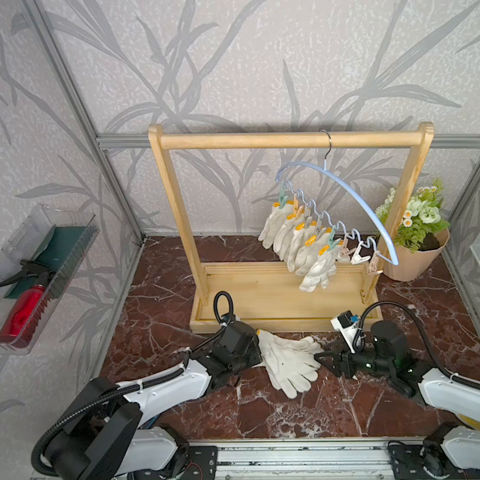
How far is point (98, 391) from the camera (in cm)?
45.2
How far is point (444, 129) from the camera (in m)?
0.957
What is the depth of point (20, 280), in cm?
66.0
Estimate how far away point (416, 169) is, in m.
0.656
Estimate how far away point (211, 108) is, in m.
0.908
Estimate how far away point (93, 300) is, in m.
0.991
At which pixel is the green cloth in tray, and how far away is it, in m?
(56, 254), 0.738 m
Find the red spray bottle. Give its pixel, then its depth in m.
(19, 326), 0.571 m
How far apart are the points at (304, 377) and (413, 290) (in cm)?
48.2
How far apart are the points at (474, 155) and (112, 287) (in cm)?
126.5
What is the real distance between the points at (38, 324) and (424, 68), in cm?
106.5
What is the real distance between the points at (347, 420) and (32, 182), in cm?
94.9
